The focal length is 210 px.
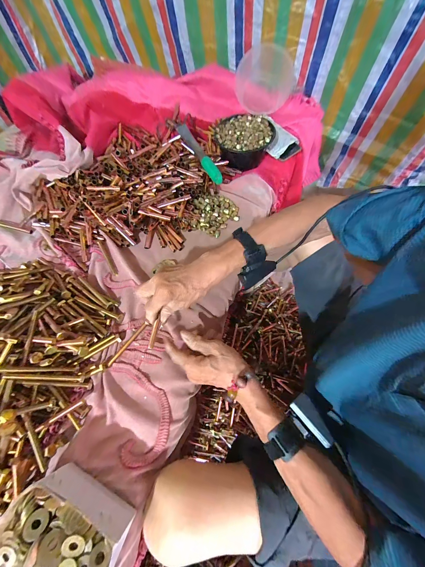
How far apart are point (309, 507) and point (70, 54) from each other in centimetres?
146.4

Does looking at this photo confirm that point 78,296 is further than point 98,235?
No

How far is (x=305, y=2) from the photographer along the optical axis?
56.2 centimetres

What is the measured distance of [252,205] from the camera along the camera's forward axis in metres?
0.562

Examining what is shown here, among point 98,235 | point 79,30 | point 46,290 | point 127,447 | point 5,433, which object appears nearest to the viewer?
point 5,433

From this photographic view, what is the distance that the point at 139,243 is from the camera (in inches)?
20.52

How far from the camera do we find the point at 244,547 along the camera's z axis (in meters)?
0.285

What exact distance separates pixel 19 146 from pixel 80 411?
0.817 m

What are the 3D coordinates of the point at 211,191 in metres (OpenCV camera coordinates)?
(-0.002, -0.254, 0.582)

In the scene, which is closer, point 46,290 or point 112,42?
point 46,290

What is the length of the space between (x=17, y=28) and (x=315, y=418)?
4.404 feet

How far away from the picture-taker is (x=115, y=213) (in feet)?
1.602

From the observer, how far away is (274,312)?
2.745 ft

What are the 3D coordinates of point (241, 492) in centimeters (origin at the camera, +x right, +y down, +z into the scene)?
(4.2, 30.4, 30.8)

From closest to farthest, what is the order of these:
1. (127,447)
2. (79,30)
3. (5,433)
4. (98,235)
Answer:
(5,433) → (127,447) → (98,235) → (79,30)

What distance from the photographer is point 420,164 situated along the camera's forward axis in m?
0.684

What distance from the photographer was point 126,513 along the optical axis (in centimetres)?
28.5

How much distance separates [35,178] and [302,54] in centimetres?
86.5

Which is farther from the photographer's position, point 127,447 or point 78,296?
point 78,296

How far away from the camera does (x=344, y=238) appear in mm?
314

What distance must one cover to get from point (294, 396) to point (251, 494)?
369mm

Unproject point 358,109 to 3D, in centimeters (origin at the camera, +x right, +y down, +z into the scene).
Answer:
(47.6, -56.5, 68.8)

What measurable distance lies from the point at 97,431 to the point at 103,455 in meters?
0.036
